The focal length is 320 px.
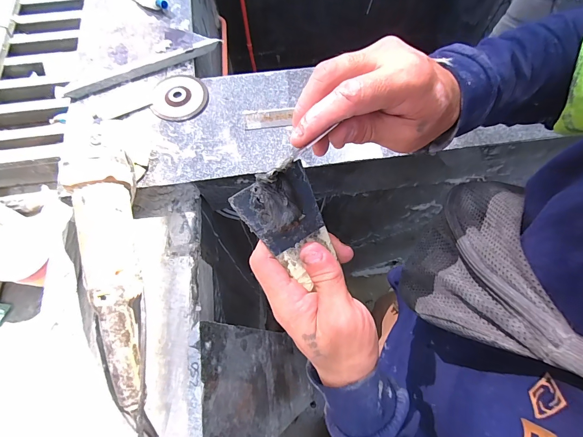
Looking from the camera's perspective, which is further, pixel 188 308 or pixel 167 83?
pixel 167 83

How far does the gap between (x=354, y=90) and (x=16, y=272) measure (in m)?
1.74

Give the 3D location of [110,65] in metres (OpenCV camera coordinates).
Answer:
(-0.313, -0.264, 0.546)

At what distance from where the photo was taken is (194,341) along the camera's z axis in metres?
0.41

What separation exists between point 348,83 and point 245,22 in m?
1.78

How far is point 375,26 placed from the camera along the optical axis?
1.85 m

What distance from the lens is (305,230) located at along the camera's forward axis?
0.23 m

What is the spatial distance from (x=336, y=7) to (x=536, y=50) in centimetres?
171.5

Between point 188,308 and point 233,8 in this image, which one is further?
point 233,8

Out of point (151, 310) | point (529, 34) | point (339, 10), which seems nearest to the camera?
point (529, 34)

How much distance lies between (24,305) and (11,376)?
1.037 ft

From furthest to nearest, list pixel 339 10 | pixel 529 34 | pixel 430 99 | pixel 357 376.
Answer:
pixel 339 10 → pixel 529 34 → pixel 357 376 → pixel 430 99

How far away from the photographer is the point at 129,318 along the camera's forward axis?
0.39m

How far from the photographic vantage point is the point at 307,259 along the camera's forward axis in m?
0.23

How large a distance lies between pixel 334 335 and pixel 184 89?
1.624ft

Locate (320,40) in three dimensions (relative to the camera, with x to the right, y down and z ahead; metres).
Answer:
(0.169, -1.056, 1.865)

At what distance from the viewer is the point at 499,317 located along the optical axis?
219 mm

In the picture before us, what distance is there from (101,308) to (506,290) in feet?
1.33

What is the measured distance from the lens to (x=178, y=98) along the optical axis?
1.749 ft

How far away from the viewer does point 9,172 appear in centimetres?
169.4

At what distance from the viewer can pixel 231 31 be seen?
1684mm

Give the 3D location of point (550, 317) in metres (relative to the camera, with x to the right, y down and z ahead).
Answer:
(0.161, 0.062, 0.196)
